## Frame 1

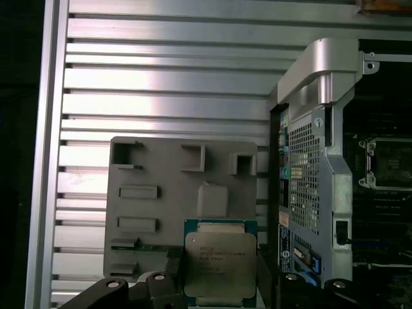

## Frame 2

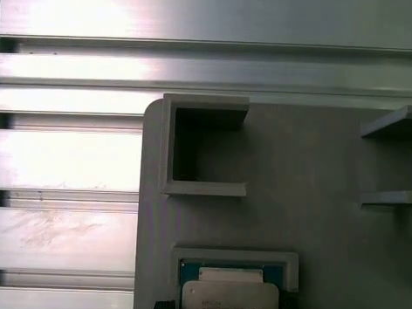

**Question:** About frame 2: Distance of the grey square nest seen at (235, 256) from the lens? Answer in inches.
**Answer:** 6.0 inches

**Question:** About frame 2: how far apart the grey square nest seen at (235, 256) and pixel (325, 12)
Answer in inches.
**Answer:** 5.3 inches

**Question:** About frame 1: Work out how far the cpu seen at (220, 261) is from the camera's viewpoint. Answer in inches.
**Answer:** 5.9 inches

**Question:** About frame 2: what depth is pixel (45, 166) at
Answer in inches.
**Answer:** 6.9 inches

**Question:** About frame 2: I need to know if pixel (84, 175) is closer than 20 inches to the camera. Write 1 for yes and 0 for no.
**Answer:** 1

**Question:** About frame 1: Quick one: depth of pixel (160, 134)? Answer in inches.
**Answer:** 15.2 inches

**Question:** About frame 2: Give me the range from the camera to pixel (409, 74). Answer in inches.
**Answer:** 7.2 inches

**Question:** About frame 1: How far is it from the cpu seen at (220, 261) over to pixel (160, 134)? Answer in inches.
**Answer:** 10.5 inches

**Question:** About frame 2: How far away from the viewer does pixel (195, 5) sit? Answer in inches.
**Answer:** 7.4 inches

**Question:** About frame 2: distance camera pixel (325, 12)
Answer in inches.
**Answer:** 7.4 inches

